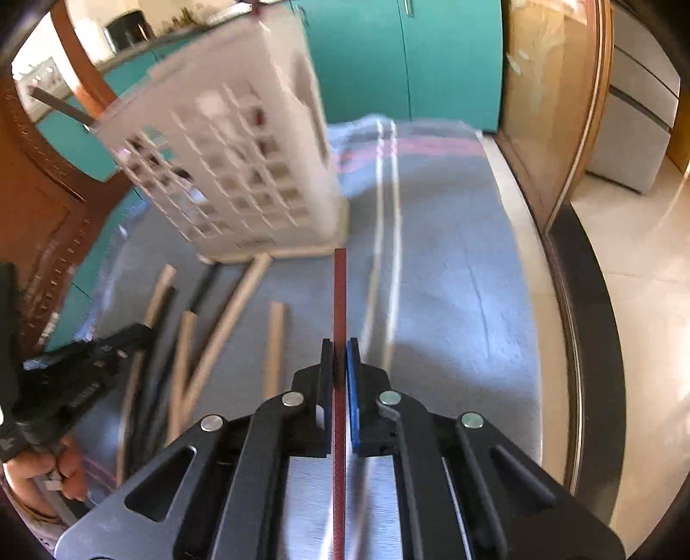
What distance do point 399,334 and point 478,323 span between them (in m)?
0.042

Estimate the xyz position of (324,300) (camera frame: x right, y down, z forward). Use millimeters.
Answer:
(-10, 12, 158)

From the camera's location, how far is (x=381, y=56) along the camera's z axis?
0.775 meters

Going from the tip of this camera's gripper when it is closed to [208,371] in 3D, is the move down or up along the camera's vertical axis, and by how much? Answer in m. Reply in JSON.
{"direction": "down", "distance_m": 0.022}

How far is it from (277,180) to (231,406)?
0.129 metres

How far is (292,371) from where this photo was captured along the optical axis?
0.137 meters

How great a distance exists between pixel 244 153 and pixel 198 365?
0.132m

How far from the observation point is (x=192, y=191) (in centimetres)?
14.3

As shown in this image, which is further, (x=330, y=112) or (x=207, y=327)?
(x=330, y=112)

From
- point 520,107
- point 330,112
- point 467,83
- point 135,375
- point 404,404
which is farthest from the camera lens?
point 330,112

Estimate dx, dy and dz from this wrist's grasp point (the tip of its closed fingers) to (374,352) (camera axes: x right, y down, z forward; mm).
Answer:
(16, 0, 3)

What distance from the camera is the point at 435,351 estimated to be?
0.403ft

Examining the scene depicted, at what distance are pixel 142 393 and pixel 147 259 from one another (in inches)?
5.37

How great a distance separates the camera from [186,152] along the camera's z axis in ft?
0.356

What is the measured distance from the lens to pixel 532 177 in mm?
698

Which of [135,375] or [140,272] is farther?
[140,272]

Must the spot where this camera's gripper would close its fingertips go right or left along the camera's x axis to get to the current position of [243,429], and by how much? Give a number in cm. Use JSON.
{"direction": "left", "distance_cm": 3.1}

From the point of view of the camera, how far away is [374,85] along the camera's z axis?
2.952 feet

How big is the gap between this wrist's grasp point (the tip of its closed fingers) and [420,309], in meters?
0.047

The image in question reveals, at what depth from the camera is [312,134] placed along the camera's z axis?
12.4 cm

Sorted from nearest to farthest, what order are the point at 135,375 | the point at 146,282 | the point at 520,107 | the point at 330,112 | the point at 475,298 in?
the point at 475,298
the point at 135,375
the point at 146,282
the point at 520,107
the point at 330,112

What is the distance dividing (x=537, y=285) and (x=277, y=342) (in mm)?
736

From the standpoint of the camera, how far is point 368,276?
15.8cm

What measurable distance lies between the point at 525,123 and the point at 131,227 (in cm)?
113.6

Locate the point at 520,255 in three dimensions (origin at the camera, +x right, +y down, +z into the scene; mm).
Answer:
(107, -15, 133)

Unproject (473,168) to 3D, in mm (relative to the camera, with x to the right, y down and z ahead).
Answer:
(105, -90, 180)

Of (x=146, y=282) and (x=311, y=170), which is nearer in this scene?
(x=311, y=170)
